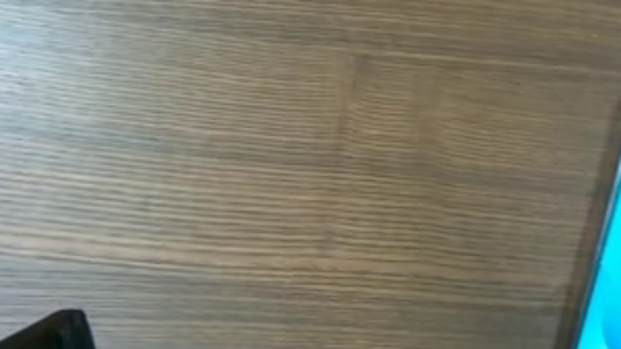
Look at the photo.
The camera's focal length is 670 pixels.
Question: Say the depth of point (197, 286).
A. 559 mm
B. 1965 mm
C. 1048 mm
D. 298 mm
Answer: D

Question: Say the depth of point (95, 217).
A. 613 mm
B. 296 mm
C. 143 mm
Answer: B

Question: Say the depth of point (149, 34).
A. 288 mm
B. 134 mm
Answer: A

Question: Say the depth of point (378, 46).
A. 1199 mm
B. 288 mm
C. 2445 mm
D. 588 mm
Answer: B

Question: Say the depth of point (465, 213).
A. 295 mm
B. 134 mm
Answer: A

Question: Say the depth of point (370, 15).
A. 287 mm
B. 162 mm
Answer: A

